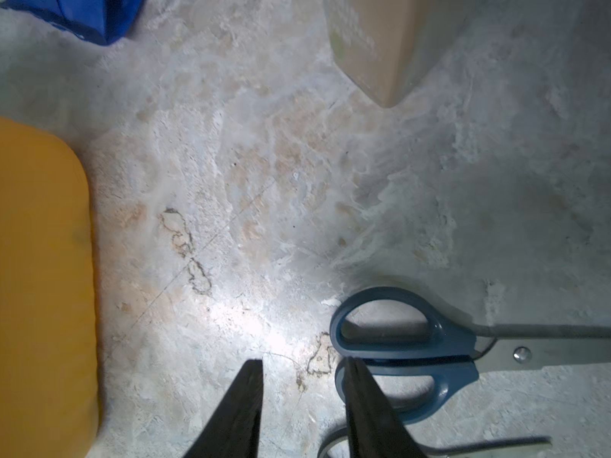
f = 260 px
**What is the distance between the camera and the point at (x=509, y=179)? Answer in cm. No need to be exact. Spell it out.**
Thirteen centimetres.

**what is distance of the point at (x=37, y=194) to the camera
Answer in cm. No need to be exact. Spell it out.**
Thirteen centimetres.

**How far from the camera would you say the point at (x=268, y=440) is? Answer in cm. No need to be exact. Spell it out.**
Sixteen centimetres.

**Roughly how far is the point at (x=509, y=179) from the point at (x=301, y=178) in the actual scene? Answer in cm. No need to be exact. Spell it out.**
Ten centimetres.

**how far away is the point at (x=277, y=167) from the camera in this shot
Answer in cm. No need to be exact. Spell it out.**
Fourteen centimetres.

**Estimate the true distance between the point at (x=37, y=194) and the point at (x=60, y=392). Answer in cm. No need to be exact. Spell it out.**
Eleven centimetres.

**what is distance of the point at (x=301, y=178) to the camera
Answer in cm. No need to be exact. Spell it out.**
Fourteen centimetres.

